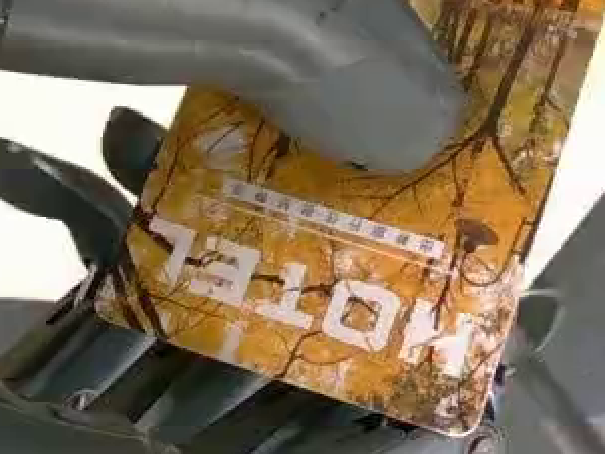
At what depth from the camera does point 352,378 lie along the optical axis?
0.113 m

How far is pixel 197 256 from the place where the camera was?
12.0 cm

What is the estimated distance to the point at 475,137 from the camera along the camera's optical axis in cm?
11.5

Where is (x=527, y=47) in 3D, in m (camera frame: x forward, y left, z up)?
(0.117, -0.031, 0.025)

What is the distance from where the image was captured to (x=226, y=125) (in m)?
0.122

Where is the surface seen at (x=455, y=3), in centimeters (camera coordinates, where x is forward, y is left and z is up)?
(12.0, -2.1, 3.1)

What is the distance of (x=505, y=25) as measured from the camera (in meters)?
0.118

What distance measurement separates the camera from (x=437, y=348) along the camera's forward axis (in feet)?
0.366

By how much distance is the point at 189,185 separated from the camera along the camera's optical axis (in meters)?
0.122

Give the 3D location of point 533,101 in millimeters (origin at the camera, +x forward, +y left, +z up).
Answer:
(115, -31, 17)

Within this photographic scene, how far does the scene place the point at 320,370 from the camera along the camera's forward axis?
114 mm

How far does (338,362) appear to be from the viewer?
4.47 inches
